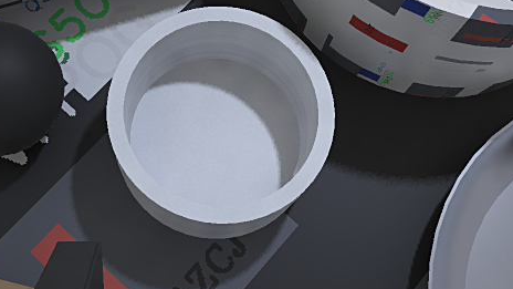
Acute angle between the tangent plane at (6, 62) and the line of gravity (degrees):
68 deg
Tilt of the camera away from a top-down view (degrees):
17 deg
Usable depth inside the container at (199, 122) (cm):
3 cm
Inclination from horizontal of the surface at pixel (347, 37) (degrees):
87 deg
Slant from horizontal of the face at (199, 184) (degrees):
0 deg
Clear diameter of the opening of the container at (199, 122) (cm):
6 cm
